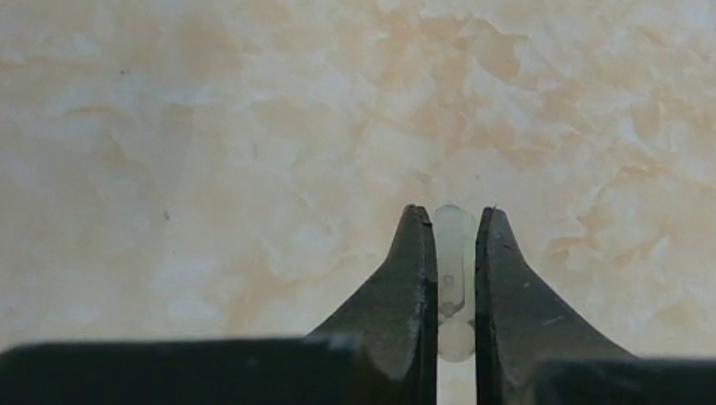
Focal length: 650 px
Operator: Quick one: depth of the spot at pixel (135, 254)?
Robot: 0.262 meters
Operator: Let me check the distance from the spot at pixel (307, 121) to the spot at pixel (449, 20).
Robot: 0.090 meters
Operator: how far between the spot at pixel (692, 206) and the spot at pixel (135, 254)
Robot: 0.285 meters
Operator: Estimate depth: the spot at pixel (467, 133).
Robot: 0.308 meters
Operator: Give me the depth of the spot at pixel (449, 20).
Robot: 0.312 meters
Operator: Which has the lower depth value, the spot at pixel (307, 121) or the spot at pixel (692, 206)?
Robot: The spot at pixel (307, 121)
